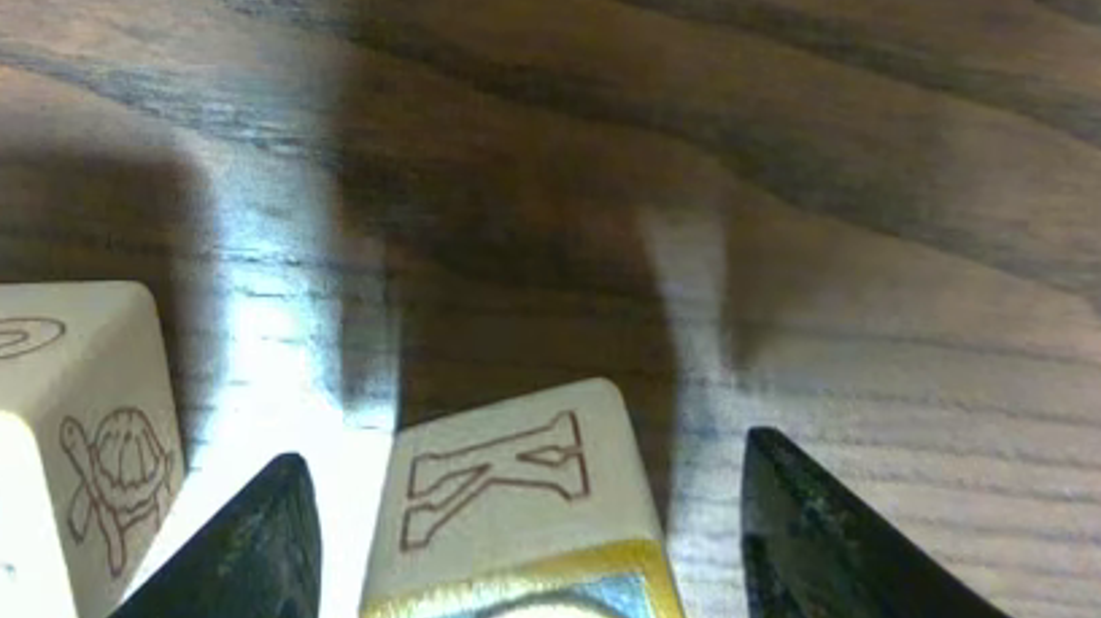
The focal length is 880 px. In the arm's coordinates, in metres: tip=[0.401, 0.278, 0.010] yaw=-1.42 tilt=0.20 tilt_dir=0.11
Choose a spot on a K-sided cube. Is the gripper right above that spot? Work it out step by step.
K-sided cube: at (514, 514)
Spot straight below the gripper: (505, 522)
Error right in the image ≈ 0.001 m
Error up in the image ≈ 0.006 m
Image right, in the arm's axes = (cos(yaw), sin(yaw)) = (cos(-1.42), sin(-1.42)) = (0.150, -0.989)
Image up, in the arm's axes = (-sin(yaw), cos(yaw)) = (0.989, 0.150)
Move = error right × image right + error up × image up = 0.001 × (0.150, -0.989) + 0.006 × (0.989, 0.150) = (0.006, 0.000) m
Target = tip + move = (0.401, 0.278) + (0.006, 0.000) = (0.407, 0.278) m
Distance to move = √(0.006² + 0.000²) = 0.006 m
Lined up (within 0.02 m)? 0.006 < 0.02, so yes
